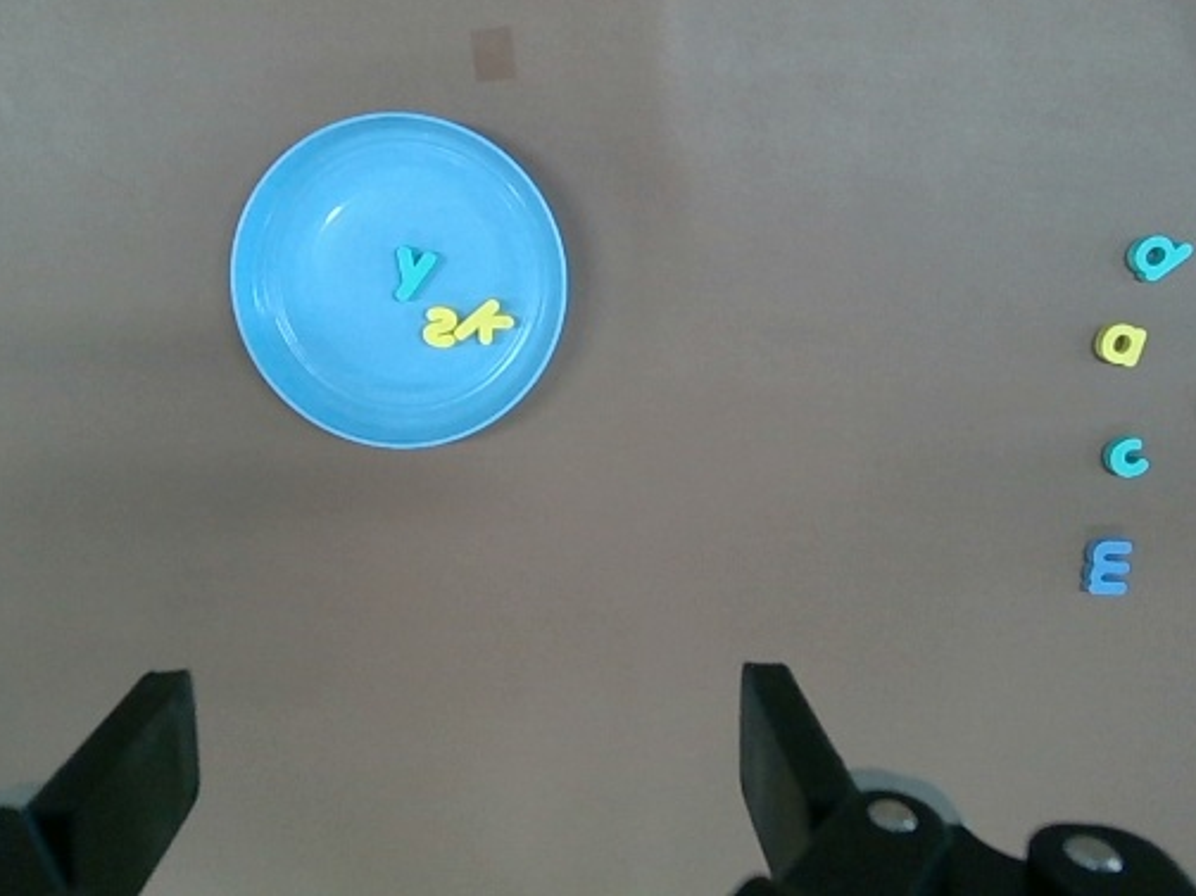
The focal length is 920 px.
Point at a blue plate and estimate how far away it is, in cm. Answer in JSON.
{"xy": [367, 188], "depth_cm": 55.0}
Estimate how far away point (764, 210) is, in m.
0.55
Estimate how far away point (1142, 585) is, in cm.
58.6
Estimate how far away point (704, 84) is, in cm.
54.2
